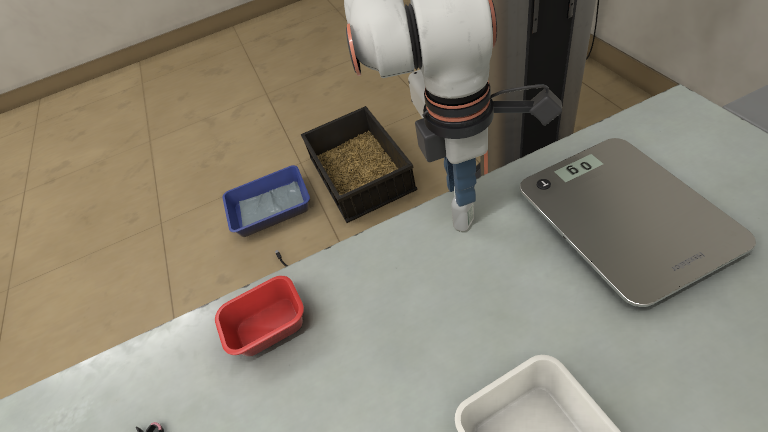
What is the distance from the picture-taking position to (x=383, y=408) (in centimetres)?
47.6

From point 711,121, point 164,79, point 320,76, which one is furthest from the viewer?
point 164,79

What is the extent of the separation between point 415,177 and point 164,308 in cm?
99.3

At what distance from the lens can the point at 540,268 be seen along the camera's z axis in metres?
0.547

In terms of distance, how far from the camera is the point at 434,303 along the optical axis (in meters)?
0.543

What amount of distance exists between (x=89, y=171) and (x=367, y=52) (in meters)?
2.218

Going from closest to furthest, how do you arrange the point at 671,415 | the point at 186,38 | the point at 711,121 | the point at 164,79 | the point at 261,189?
the point at 671,415
the point at 711,121
the point at 261,189
the point at 164,79
the point at 186,38

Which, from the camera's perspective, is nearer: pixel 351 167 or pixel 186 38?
pixel 351 167

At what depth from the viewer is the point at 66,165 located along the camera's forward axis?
7.238 feet

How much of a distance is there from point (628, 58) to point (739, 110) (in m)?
1.296

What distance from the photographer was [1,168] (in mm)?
2292

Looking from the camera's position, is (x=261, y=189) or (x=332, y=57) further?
(x=332, y=57)

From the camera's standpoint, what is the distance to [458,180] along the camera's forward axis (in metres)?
0.517

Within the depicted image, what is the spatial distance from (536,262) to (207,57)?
2615 millimetres

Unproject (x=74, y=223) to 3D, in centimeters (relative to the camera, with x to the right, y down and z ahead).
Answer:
(-129.4, 3.1, 192.0)

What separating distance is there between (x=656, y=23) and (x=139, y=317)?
2.078 metres

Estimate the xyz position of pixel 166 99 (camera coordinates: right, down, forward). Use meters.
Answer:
(-1.154, -0.618, 2.437)

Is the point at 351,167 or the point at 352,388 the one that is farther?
the point at 351,167

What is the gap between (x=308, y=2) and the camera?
289.3 centimetres

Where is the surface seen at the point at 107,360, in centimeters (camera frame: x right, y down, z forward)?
(-34.5, 18.0, 57.3)

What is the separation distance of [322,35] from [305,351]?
2.376 meters

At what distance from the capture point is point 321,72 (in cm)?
233.5

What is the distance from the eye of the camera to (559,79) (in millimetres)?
1043
